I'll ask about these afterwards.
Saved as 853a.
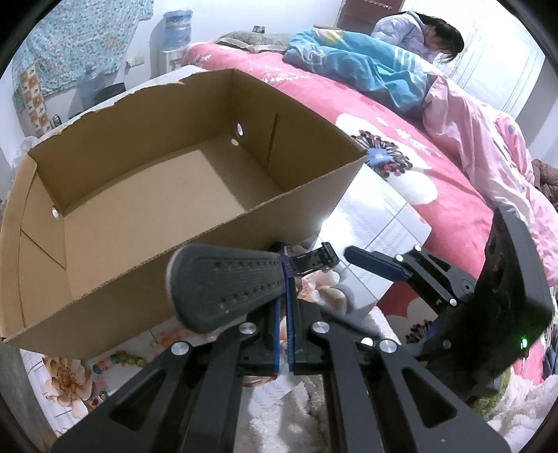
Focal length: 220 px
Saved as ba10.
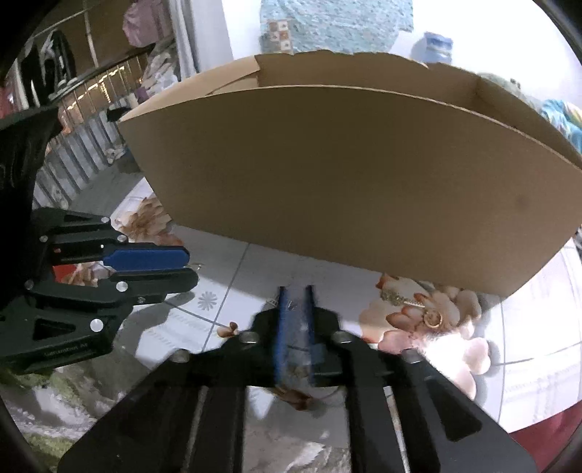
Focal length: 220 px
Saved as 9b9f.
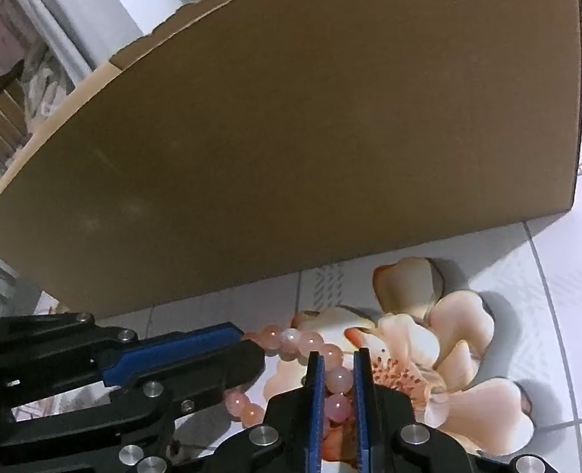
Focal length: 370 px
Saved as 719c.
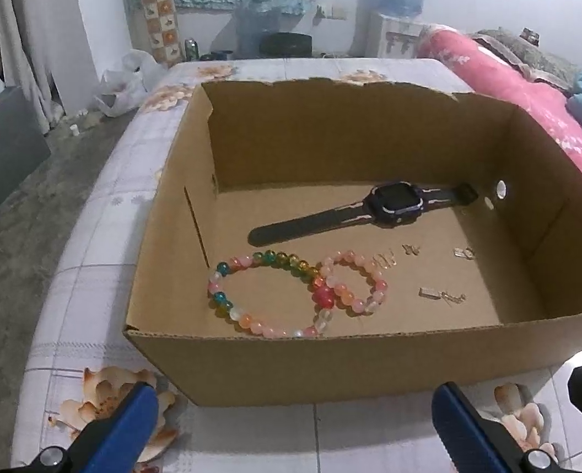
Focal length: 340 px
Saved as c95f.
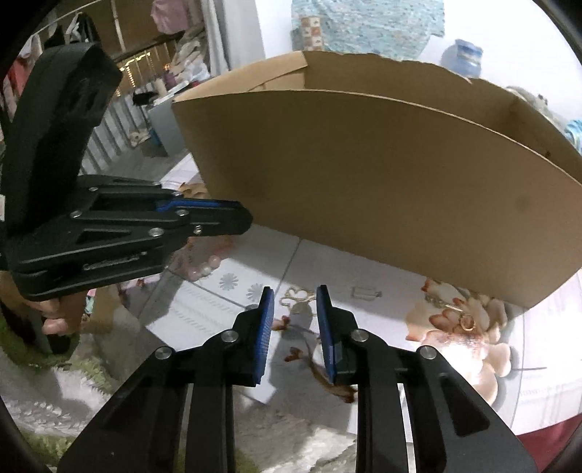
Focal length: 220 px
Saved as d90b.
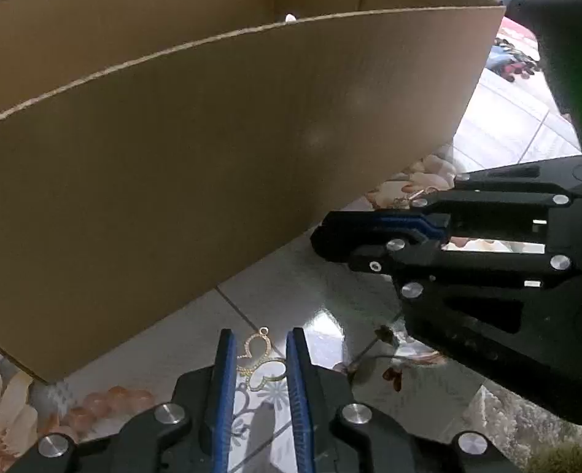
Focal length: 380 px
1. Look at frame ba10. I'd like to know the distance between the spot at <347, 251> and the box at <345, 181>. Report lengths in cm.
5.3 centimetres
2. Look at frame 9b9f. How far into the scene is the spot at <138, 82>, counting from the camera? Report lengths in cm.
9.0 centimetres
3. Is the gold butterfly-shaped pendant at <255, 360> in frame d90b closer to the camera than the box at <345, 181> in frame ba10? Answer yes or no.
no
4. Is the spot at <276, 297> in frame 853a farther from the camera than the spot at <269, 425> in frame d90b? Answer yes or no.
no
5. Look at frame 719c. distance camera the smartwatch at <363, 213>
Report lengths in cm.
29.2 centimetres
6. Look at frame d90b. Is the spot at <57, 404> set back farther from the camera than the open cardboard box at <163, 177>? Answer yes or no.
yes
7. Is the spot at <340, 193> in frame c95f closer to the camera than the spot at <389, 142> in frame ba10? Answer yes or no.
no
